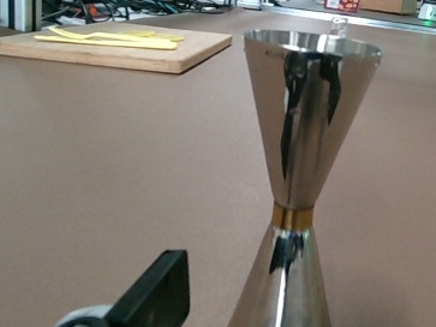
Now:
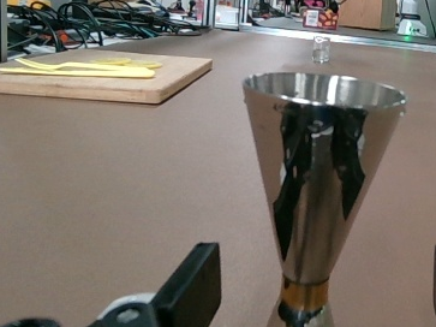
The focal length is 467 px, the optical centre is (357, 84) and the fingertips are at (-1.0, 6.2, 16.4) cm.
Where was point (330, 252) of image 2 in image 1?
[315, 182]
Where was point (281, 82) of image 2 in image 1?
[278, 34]
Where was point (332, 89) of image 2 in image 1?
[322, 43]
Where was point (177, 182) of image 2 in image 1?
[193, 141]
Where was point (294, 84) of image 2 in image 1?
[290, 37]
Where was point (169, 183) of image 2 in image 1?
[186, 141]
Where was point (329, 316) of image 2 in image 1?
[312, 238]
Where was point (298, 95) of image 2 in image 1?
[290, 45]
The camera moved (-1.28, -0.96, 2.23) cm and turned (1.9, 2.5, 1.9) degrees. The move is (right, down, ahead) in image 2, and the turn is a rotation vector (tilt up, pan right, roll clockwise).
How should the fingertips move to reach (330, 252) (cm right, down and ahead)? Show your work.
Match in image 1: (315, 182)
Lens distortion: small
Corrected for the turn = (315, 182) rotated by (-1.9, -2.5, -1.9) degrees = (298, 200)
Shift in y = 200 - 252 = -52 px
Pixels from centre = 200 - 84 = 116 px
Depth = (focal length · move down - pixels from centre · move ahead) / shift = (467 · (-0.96) - 116 · 2.23) / (-52) = (-448.32 - 258.68) / (-52) = -707 / (-52) = 13.6 cm
Right of the camera = (x - centre x) · depth / focal length = (330 - 357) · 13.6 / 467 = -0.8 cm
Down from the camera = (y - centre y) · depth / focal length = (252 - 84) · 13.6 / 467 = 4.9 cm
Offset = (right, down, depth) - fingertips = (-0.8, 4.9, 13.6) - (-1.0, 6.2, 16.4) = (0.2, -1.3, -2.8) cm
Between the fingers? maybe
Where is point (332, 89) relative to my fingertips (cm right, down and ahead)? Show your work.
Match in image 1: (322, 43)
Lens distortion: small
Corrected for the turn = (322, 43) rotated by (-1.9, -2.5, -1.9) degrees = (300, 60)
Shift in x = 300 - 332 = -32 px
Pixels from centre = 300 - 357 = -57 px
Depth = (focal length · move right - pixels from centre · move ahead) / shift = (467 · (-1.28) - (-57) · 2.23) / (-32) = (-597.76 - (-127.11)) / (-32) = -470.65 / (-32) = 14.7 cm
Right of the camera = (x - centre x) · depth / focal length = (332 - 357) · 14.7 / 467 = -0.8 cm
Down from the camera = (y - centre y) · depth / focal length = (89 - 84) · 14.7 / 467 = 0.2 cm
Offset = (right, down, depth) - fingertips = (-0.8, 0.2, 14.7) - (-1.0, 6.2, 16.4) = (0.2, -6.0, -1.7) cm
Between the fingers? no
